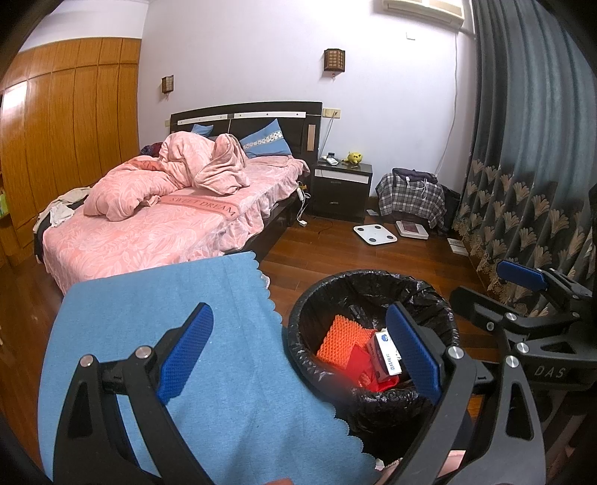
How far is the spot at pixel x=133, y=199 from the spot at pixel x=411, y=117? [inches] Best guess: 88.9in.
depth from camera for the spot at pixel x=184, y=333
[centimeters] About 9.0cm from the camera.
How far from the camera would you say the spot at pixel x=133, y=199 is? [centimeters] 87.6cm from the camera.
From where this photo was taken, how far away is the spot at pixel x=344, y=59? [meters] The spot at pixel x=344, y=59 sits about 1.607m away.
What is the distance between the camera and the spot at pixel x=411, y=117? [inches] Around 68.0in.
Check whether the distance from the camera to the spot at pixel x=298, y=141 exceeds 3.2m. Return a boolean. false
